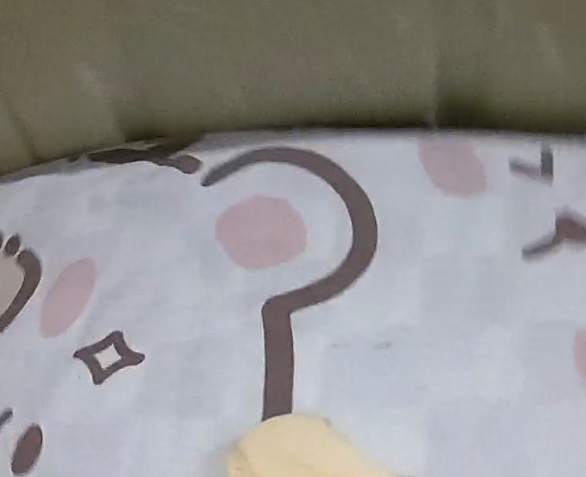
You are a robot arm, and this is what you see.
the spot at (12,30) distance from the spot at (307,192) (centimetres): 19.9
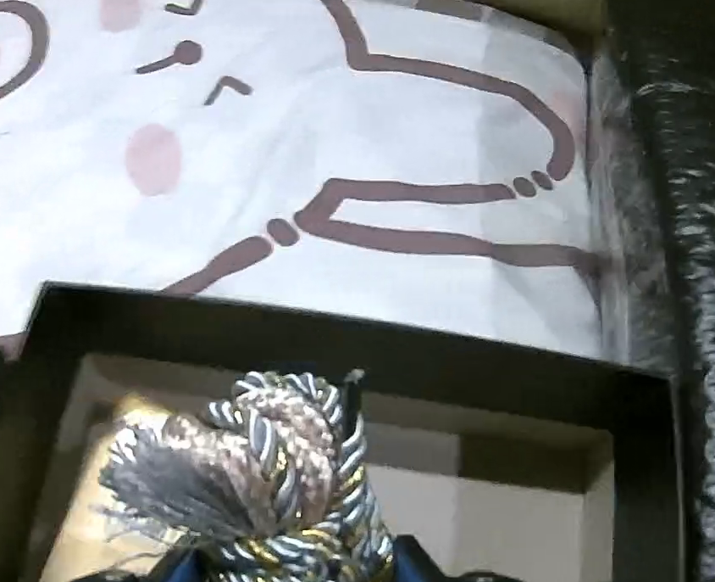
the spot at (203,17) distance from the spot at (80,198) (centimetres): 14.1
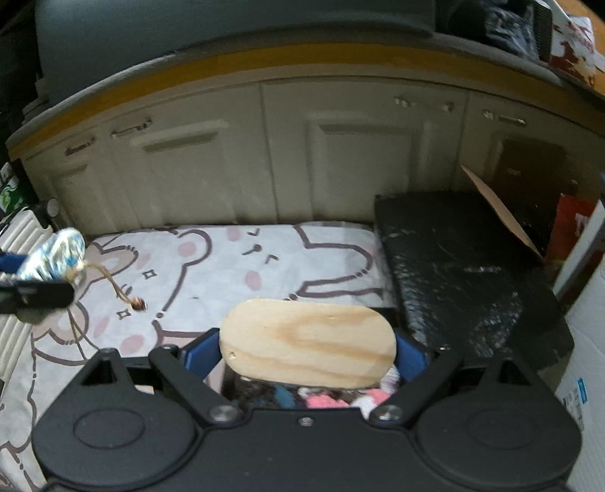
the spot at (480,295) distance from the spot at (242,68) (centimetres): 46.2
